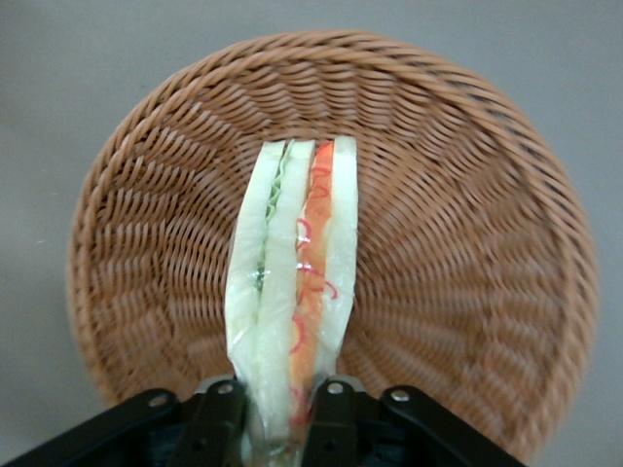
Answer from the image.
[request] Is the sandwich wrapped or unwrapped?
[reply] Wrapped in clear plastic
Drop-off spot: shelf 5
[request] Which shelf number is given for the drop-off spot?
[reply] Shelf 5
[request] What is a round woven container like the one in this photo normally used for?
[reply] Holding or carrying things
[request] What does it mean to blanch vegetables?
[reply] Boil briefly, then cool in ice water
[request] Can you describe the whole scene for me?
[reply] A black two-fingered gripper is holding a wrapped sandwich over a round, brown wicker basket. The sandwich has white bread with green and orange-red fillings. The basket sits on a plain grey surface.
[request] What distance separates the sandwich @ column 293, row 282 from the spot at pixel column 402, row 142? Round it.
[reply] 13 centimetres
